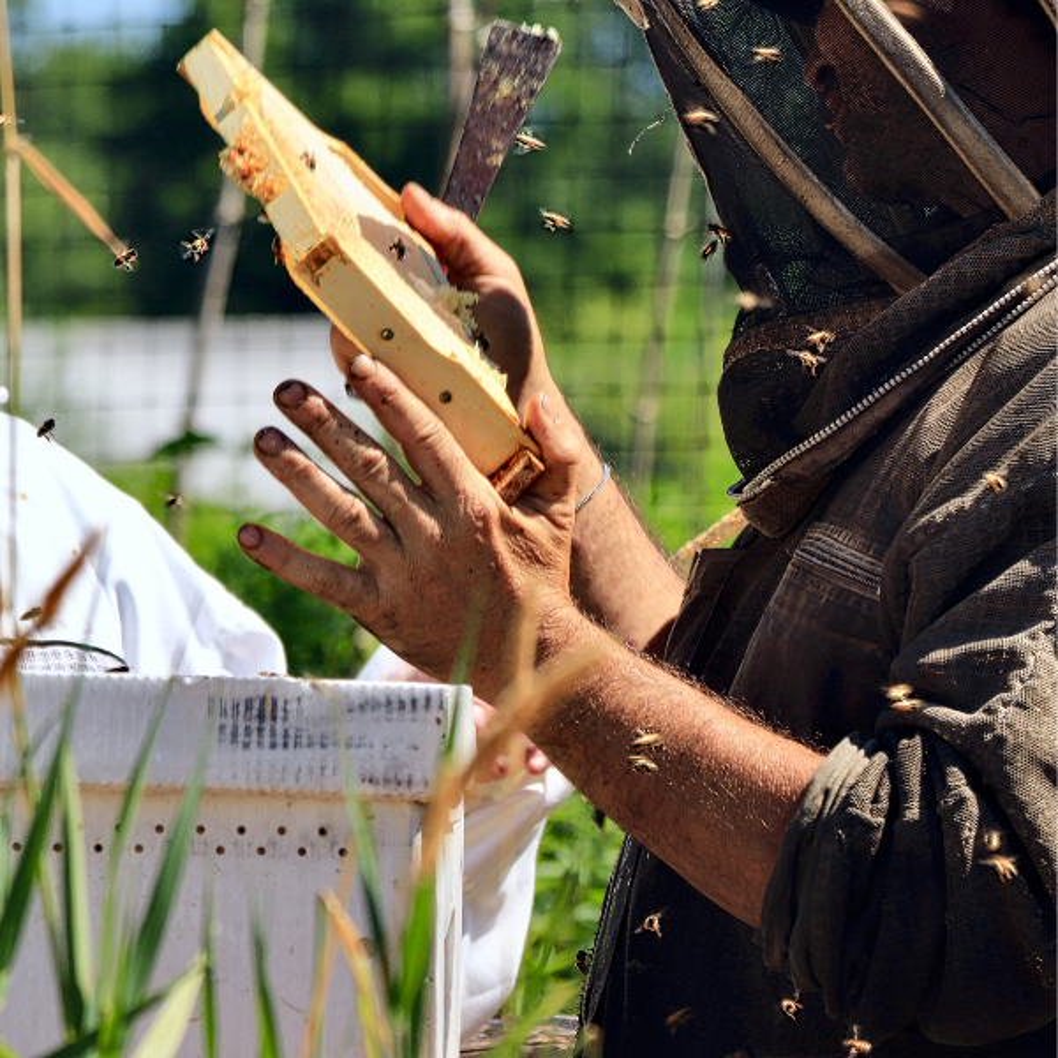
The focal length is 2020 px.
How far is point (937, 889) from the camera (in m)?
0.959
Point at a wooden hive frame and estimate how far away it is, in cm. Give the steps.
Pixel: (362, 260)
Edges: (196, 44), (531, 478)
Apparent span = √((531 - 196)² + (478 - 44)²) = 548 px
True span ≈ 29.0 cm
Depth = focal length × true span / apparent span = 2020 × 29.0 / 548 = 106.9 cm
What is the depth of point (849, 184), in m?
1.218
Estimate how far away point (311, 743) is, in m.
0.900
